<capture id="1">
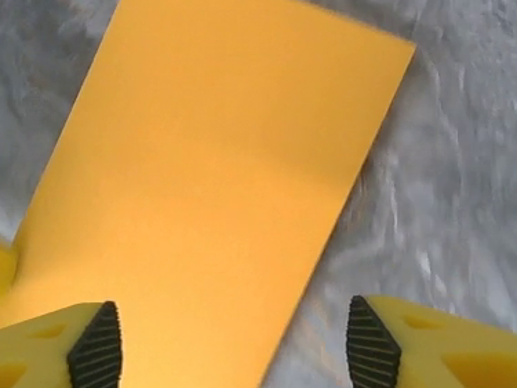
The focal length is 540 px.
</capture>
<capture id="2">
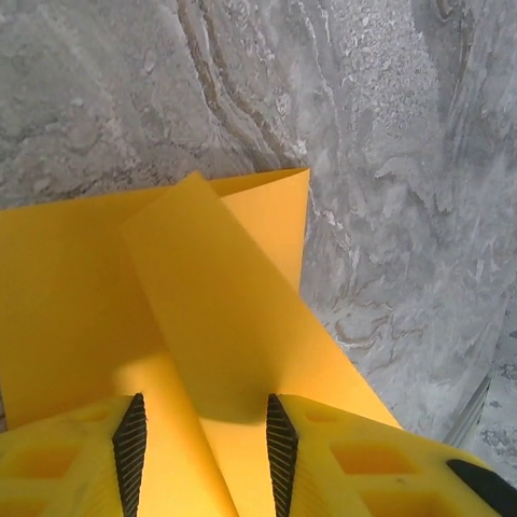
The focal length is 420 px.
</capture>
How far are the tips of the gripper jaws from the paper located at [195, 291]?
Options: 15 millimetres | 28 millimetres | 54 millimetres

28 millimetres

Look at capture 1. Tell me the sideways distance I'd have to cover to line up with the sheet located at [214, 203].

Left 5 millimetres

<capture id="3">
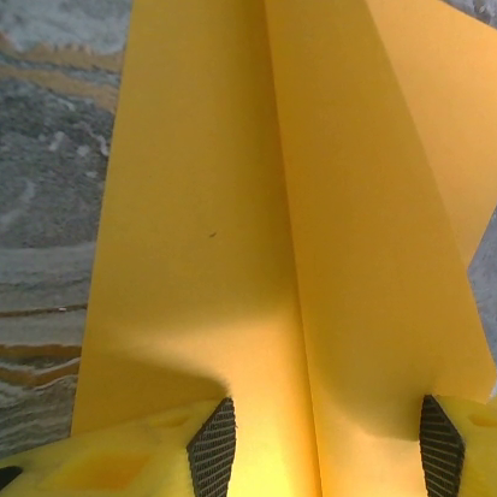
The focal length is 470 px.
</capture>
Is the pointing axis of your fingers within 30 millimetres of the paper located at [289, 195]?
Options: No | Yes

No

